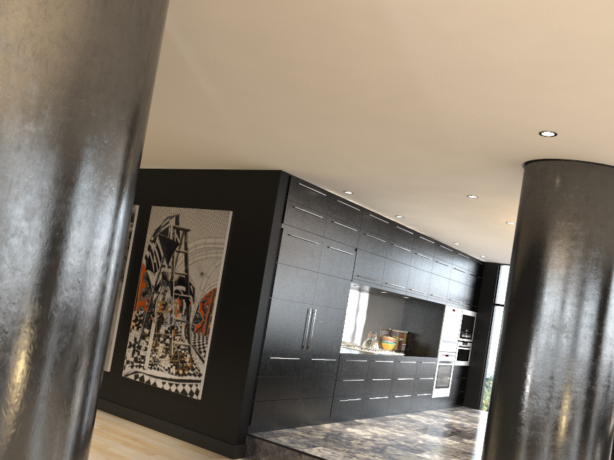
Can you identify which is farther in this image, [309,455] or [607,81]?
[309,455]

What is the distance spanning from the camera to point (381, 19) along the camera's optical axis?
2.62m

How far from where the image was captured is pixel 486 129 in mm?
3756

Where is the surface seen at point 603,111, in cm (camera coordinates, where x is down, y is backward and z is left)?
(-60, -319, -151)

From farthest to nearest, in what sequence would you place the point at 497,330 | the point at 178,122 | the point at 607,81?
the point at 497,330, the point at 178,122, the point at 607,81

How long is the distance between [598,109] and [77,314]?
2.89 meters

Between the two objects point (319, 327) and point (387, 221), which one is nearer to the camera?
point (319, 327)

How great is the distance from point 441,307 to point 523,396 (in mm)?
5486

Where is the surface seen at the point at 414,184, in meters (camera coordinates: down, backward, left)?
(-0.41, -5.55, -0.97)

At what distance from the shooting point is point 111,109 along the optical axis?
3.79ft

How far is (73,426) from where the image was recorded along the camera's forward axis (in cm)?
114

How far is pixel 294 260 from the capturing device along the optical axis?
20.0ft

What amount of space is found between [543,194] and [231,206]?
10.2 ft

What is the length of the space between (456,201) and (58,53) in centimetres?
528

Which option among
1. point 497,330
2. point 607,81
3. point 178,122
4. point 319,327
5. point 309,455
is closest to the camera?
point 607,81

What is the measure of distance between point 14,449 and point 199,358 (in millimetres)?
5065

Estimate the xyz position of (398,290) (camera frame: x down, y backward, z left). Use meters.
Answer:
(0.79, -7.99, -1.19)

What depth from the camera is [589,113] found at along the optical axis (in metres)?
3.25

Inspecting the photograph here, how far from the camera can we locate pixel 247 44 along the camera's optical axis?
3.11m

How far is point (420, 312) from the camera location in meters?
9.55

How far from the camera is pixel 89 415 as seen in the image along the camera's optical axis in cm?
120

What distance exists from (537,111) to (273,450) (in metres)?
3.75

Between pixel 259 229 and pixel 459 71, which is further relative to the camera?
pixel 259 229
